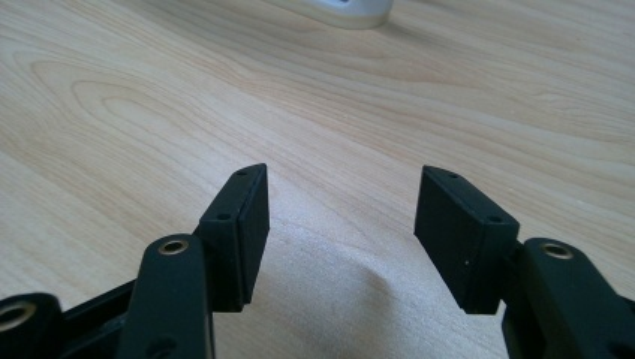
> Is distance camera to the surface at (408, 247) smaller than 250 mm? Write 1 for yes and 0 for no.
1
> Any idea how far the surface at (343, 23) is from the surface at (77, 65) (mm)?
163 mm
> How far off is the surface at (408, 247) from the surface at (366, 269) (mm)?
21 mm
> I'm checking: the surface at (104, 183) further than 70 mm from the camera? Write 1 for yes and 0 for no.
1
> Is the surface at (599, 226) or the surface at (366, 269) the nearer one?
the surface at (366, 269)
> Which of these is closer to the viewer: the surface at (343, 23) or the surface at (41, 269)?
the surface at (41, 269)
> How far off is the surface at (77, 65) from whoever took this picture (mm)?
175 mm
